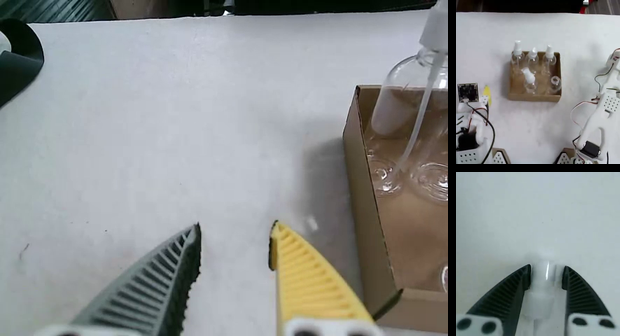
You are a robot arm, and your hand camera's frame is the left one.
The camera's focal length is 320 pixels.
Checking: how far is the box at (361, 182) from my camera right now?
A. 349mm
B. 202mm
B.
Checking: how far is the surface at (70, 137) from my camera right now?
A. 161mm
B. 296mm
B.
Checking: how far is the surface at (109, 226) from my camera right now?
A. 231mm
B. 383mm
A.
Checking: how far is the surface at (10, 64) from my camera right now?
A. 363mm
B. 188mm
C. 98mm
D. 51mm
A.
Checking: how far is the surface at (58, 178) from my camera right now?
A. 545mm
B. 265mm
B.
